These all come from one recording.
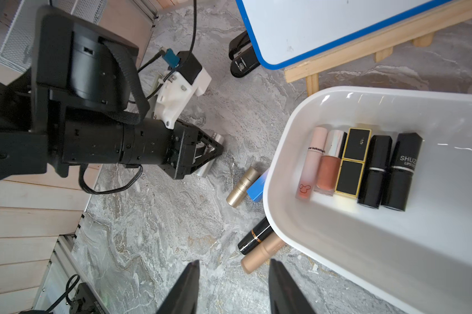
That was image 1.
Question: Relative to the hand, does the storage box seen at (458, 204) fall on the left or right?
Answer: Right.

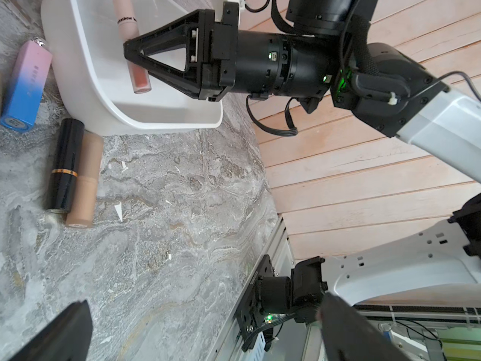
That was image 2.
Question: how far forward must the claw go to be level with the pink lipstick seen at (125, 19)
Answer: Around 20.5 cm.

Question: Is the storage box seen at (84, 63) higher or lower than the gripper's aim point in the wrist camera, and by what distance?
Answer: Up 6.6 cm.

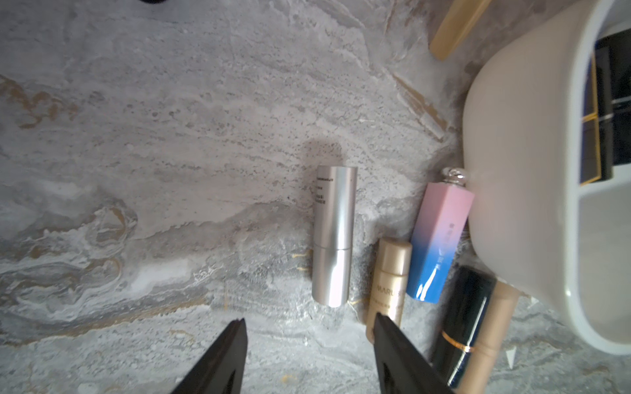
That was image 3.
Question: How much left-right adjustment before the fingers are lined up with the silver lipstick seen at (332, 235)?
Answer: Right 1.2 cm.

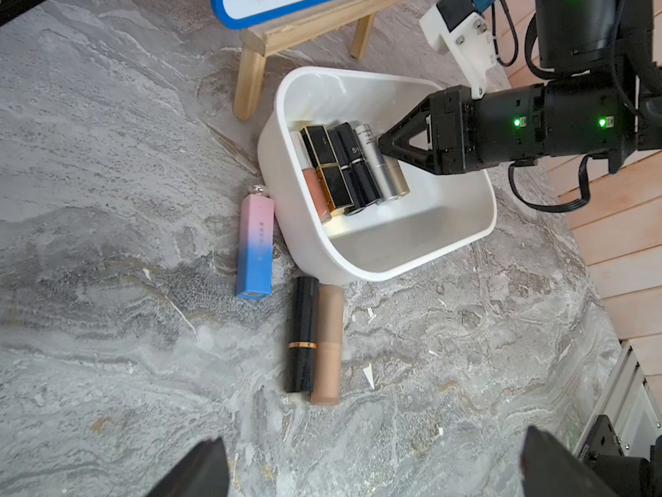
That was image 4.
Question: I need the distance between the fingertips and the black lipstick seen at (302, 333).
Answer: Around 18.4 cm.

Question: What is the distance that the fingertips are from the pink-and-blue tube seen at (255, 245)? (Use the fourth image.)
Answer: Around 19.3 cm.

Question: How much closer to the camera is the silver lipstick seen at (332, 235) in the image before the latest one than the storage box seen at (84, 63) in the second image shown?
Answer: 7.6 cm.

